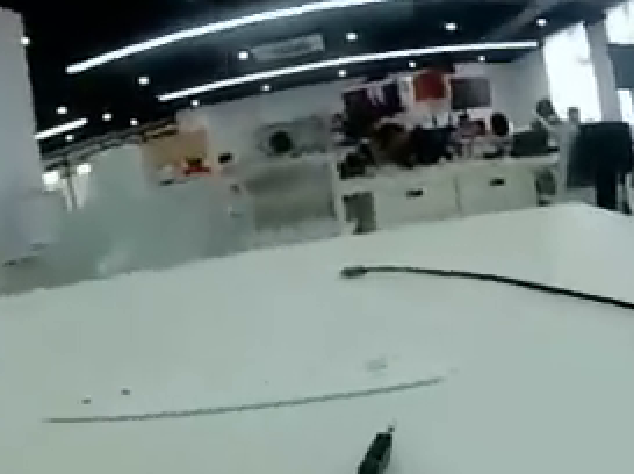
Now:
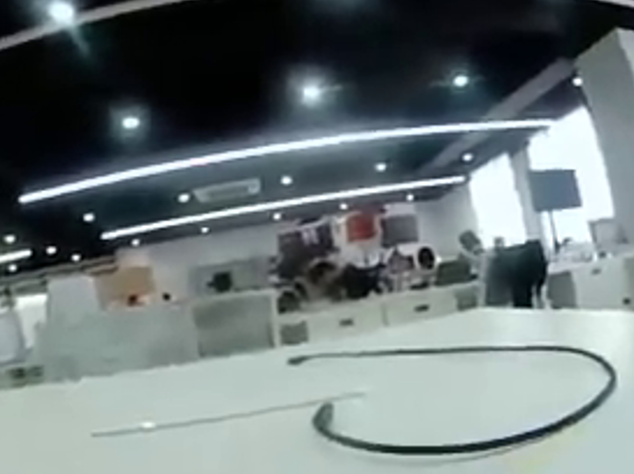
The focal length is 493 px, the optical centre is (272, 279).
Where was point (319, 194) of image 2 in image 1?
[385, 51]
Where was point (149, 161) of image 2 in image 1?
[201, 21]
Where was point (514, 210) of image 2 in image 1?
[591, 83]
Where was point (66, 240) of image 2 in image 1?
[122, 105]
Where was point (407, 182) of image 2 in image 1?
[478, 43]
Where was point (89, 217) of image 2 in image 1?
[144, 80]
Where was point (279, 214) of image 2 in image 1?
[344, 71]
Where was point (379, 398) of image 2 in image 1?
[466, 394]
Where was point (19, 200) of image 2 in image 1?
[66, 71]
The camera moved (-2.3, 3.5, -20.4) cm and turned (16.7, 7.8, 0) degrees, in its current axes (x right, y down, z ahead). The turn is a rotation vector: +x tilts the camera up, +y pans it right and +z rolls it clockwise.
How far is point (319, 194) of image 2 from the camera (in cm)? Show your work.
In image 1: (385, 51)
Lens distortion: too large to triangulate
Estimated depth ≈ 535.1 cm
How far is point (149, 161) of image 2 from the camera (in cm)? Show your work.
In image 1: (201, 21)
Lens distortion: too large to triangulate
Estimated depth ≈ 510.7 cm
